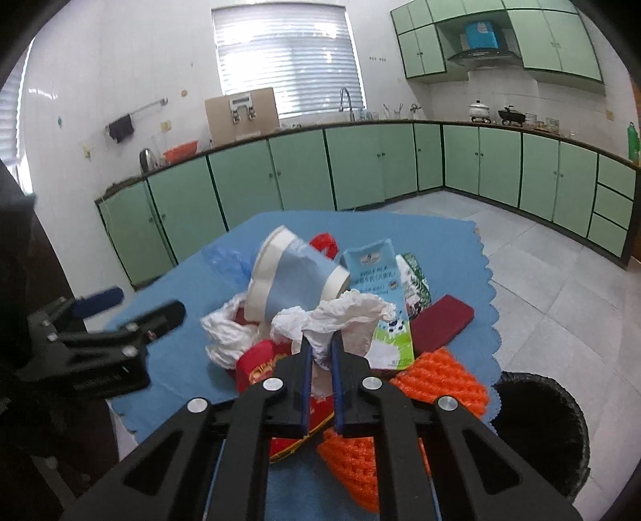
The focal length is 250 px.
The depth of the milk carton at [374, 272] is 215 mm.
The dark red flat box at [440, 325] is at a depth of 216 mm.
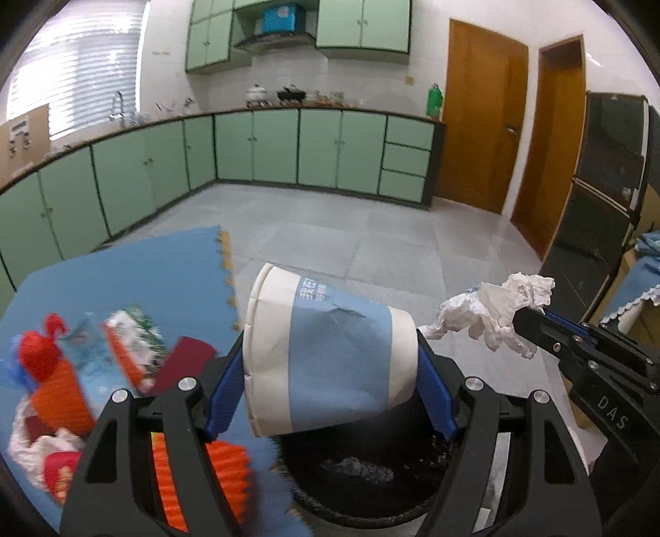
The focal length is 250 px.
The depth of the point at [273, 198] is 2001 mm.
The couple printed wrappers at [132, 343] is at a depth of 174 mm.
